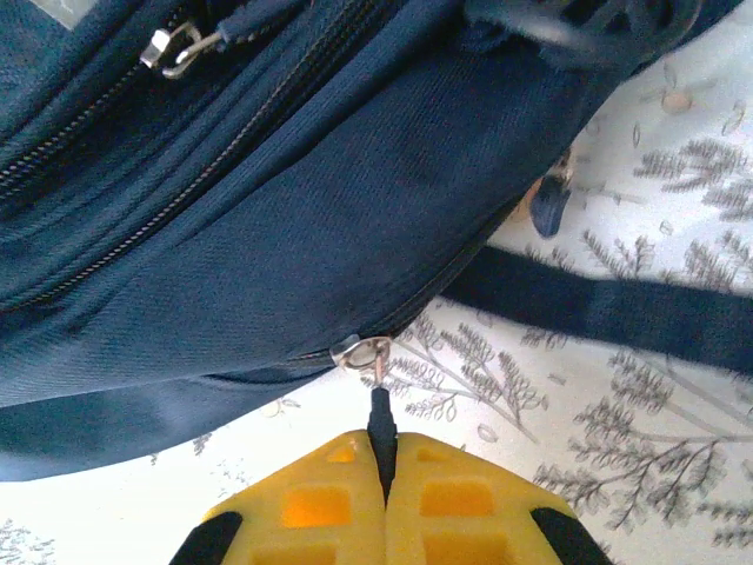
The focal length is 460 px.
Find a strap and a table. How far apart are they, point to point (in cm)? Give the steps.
Strap: pixel (588, 301), depth ≈ 14.6 cm
Table: pixel (659, 447), depth ≈ 12.9 cm
Gap in the image plane ≈ 4.2 cm
Depth gap = 14.6 - 12.9 = 1.7 cm
Distance = sqrt(gap in the image plane^2 + depth gap^2) = sqrt(4.2^2 + 1.7^2) = 4.5 cm
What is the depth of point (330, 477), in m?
0.073
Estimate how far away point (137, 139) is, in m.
0.078
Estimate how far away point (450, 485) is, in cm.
7.1
